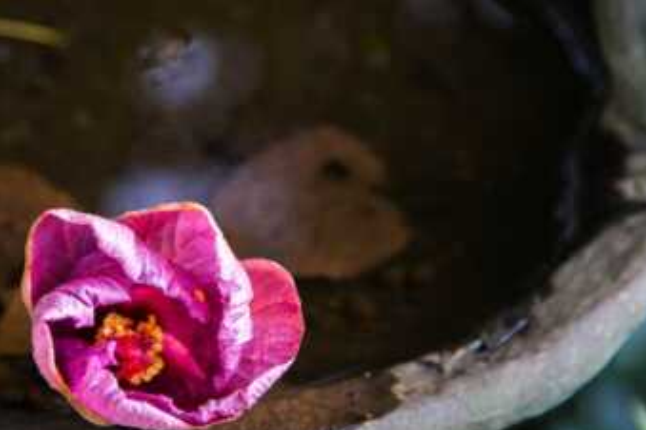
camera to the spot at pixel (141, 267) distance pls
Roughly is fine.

27 inches.

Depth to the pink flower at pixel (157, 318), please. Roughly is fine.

27 inches.

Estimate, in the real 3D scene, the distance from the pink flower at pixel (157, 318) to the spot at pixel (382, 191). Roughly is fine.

4 inches.

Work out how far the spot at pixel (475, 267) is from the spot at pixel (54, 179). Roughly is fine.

4 inches.

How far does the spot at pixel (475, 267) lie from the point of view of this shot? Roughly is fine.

30 inches.

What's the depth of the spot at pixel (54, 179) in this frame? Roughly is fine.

30 inches.

